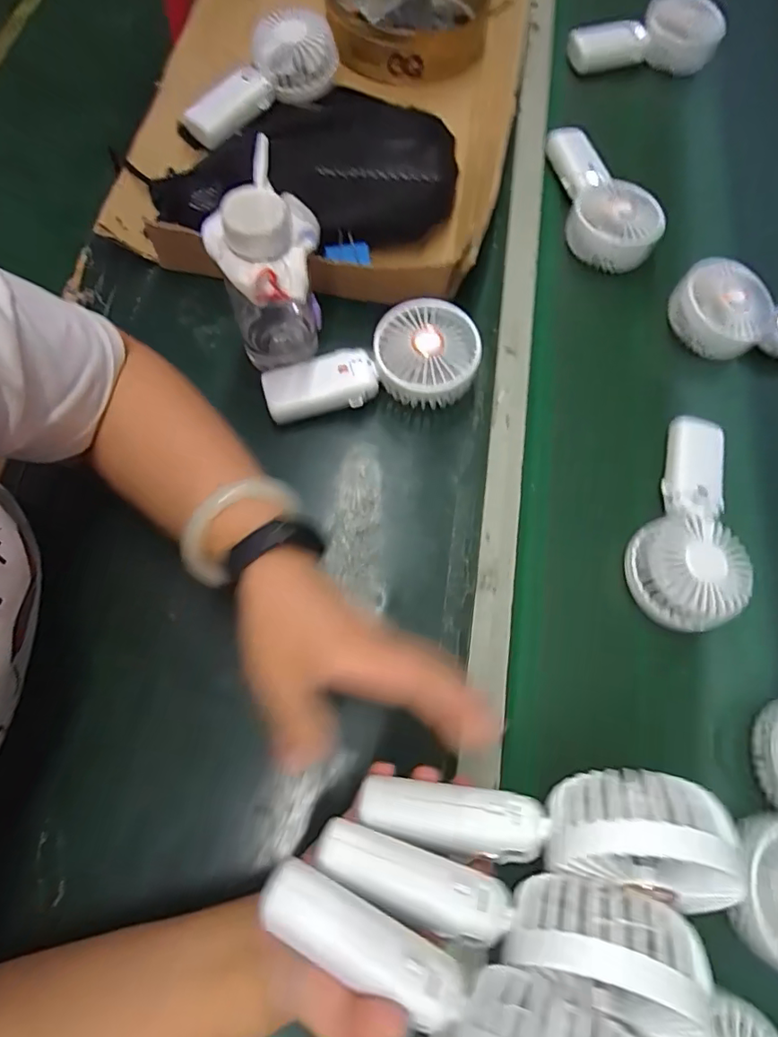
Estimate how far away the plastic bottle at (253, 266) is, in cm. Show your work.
Edge pixels: (258, 134), (267, 371)
Actual size ≈ 18.4 cm
Apparent size = √((267 − 258)² + (371 − 134)²) = 237 px
Focal length ≈ 520 px
Distance from the camera = focal length × actual size ÷ apparent size = 520 × 18.4 ÷ 237 = 40.4 cm
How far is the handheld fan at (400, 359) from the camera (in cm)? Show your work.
Edge pixels: (262, 374), (481, 348)
Actual size ≈ 19.4 cm
Apparent size = √((481 − 262)² + (374 − 348)²) = 221 px
Distance from the camera = focal length × actual size ÷ apparent size = 520 × 19.4 ÷ 221 = 45.6 cm
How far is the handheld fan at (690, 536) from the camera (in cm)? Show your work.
Edge pixels: (674, 419), (720, 627)
Actual size ≈ 17.8 cm
Apparent size = √((720 − 674)² + (627 − 419)²) = 213 px
Distance from the camera = focal length × actual size ÷ apparent size = 520 × 17.8 ÷ 213 = 43.5 cm
